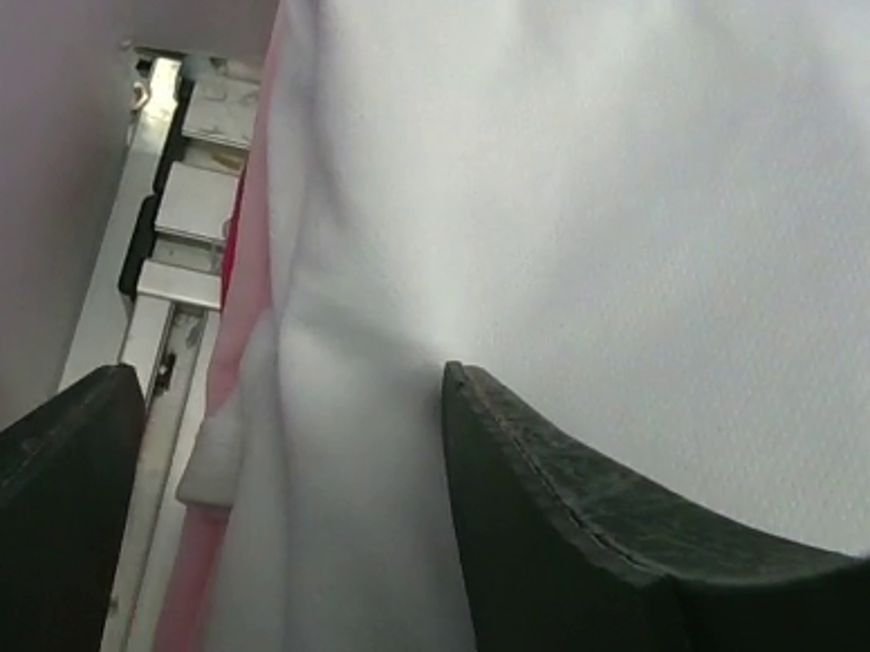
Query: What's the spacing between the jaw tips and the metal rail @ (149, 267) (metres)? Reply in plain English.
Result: Straight-line range from the fingertips to the metal rail @ (149, 267): 0.088 m.
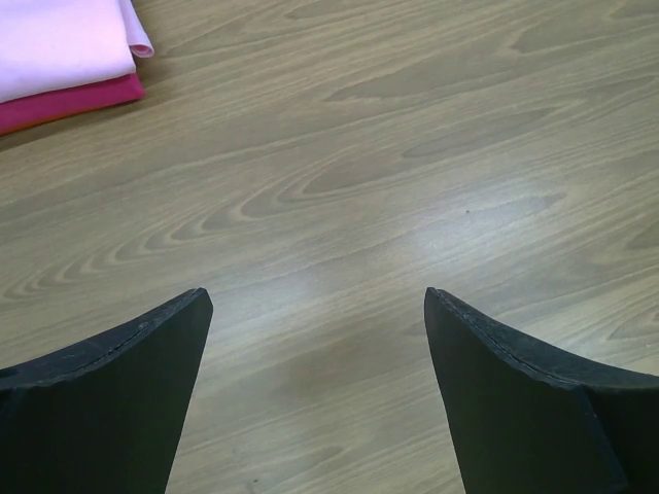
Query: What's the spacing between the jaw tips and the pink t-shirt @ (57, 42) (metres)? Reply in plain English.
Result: Straight-line range from the fingertips to the pink t-shirt @ (57, 42): 0.294 m.
